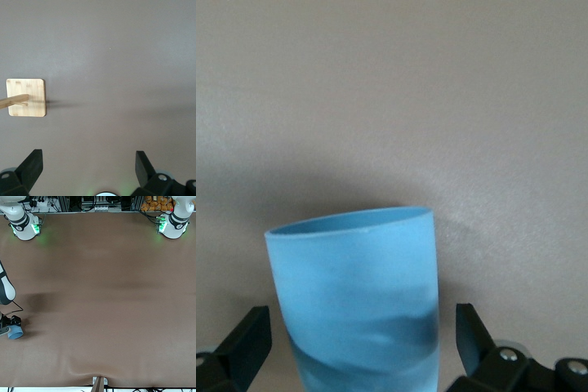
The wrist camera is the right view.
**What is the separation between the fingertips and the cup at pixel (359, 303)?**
4.6 centimeters

